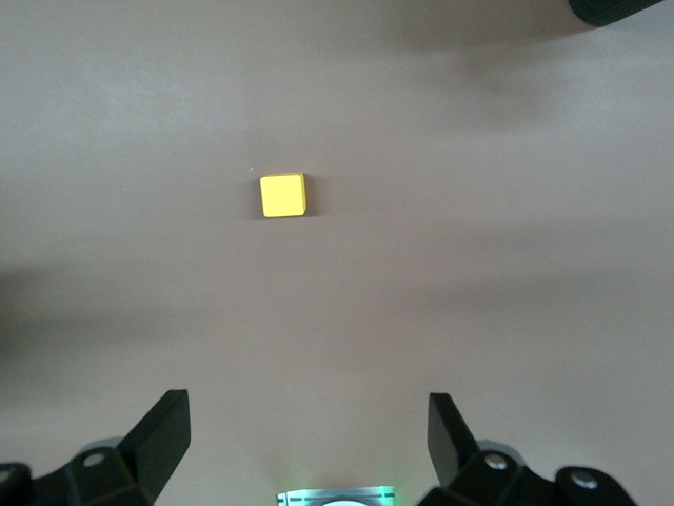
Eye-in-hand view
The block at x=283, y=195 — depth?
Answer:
About 0.501 m.
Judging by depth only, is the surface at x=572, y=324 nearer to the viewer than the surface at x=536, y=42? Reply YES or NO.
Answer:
NO
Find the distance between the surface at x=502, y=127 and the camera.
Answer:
Depth: 0.531 m.
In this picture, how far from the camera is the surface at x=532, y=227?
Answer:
0.564 m, roughly.
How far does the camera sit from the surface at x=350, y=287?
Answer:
0.584 m.
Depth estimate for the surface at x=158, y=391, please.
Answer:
Estimated at 0.623 m.
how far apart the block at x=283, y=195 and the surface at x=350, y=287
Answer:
It's about 0.167 m.
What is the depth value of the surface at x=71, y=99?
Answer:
I'd say 0.518 m.
